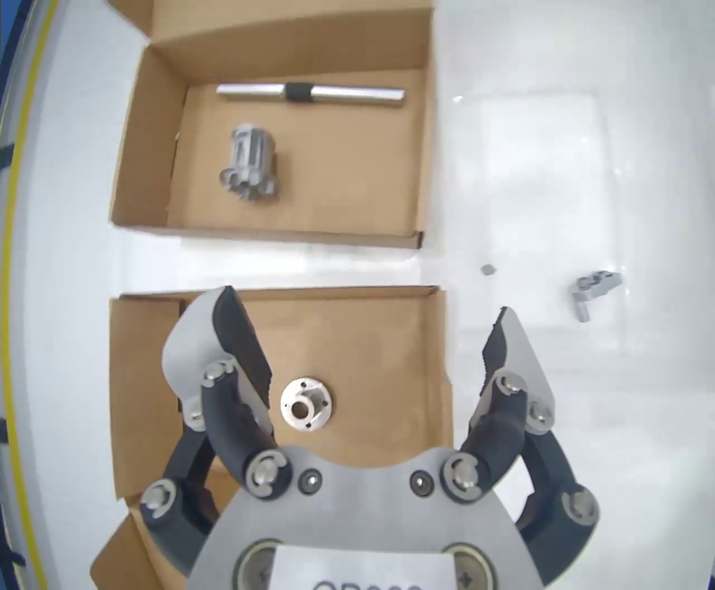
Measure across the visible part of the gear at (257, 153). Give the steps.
True size: about 7.6 cm
Edge pixels: (244, 199), (265, 129)
Size in pixels = sqrt((265 - 244)^2 + (199 - 129)^2) = 73 px
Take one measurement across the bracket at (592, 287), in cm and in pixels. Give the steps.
True size: about 4.5 cm
Edge pixels: (573, 309), (607, 271)
Size in pixels = sqrt((607 - 573)^2 + (309 - 271)^2) = 51 px
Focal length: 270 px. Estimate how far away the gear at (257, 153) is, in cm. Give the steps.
Depth = focal length * true size / size in pixels = 270 * 7.6 / 73 = 28.1 cm
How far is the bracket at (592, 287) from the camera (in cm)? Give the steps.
Depth = focal length * true size / size in pixels = 270 * 4.5 / 51 = 23.8 cm
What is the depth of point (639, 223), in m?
0.239
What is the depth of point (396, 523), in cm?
5.3
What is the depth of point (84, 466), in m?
0.405
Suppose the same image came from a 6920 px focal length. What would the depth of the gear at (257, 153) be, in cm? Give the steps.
Depth = focal length * true size / size in pixels = 6920 * 7.6 / 73 = 720.4 cm
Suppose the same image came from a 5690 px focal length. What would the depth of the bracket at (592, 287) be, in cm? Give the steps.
Depth = focal length * true size / size in pixels = 5690 * 4.5 / 51 = 502.1 cm
